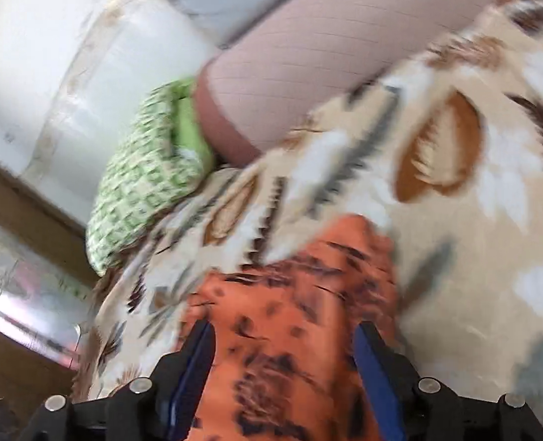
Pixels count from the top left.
Measured from the camera, the spot at column 128, row 10 is sixty-four centimetres away.
The extra depth of the spot at column 504, row 134 over the spot at column 467, row 308 is five centimetres.
The z-distance from the camera to the blanket at column 499, row 202 is nineteen centimetres.
The z-distance from the camera to the spot at column 374, row 33 is forty-four centimetres.
Of the spot at column 286, row 97 and the spot at column 396, row 290, the shallower in depth is the spot at column 396, row 290.
The distance between the lens and the spot at column 117, row 258 is sixty-seven centimetres.
